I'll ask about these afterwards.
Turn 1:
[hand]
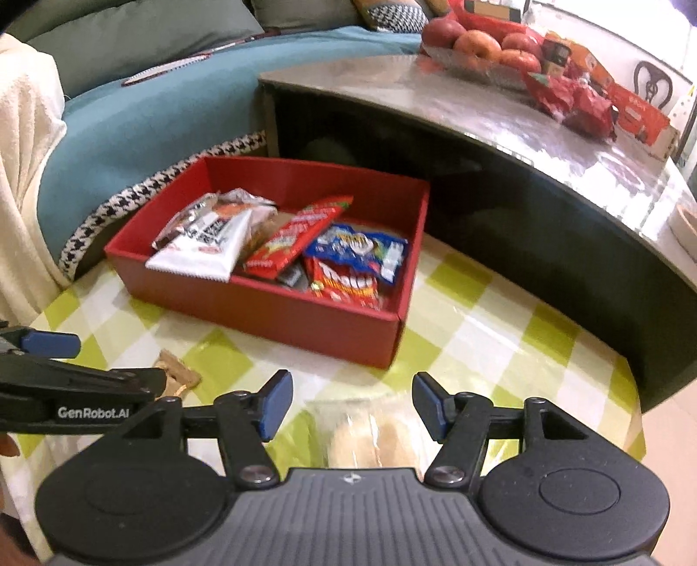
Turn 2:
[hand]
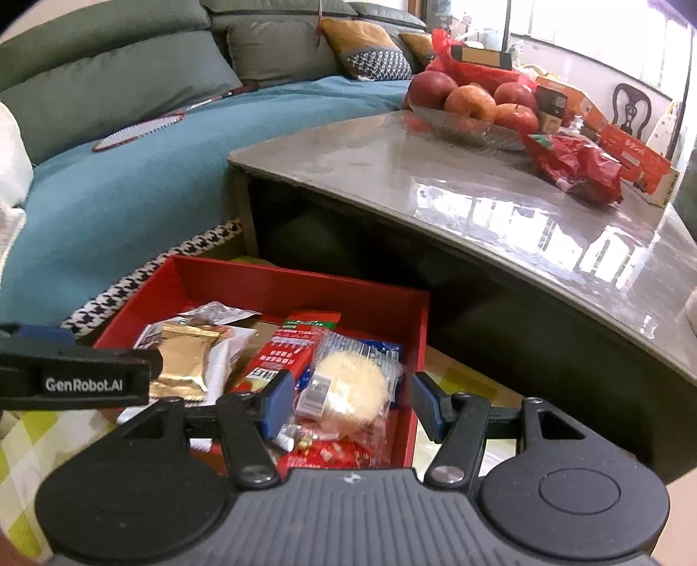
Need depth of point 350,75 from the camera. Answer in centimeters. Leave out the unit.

106.8

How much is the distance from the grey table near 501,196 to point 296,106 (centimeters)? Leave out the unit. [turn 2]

44.5

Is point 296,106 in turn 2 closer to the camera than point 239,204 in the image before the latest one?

No

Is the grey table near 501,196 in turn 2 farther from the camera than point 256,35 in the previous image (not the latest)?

No

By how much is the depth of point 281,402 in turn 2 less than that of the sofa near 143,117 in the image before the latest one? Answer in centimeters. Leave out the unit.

17.3

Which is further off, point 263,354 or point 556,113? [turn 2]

point 556,113

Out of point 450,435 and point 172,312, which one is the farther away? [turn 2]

point 172,312

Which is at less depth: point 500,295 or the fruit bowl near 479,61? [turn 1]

point 500,295

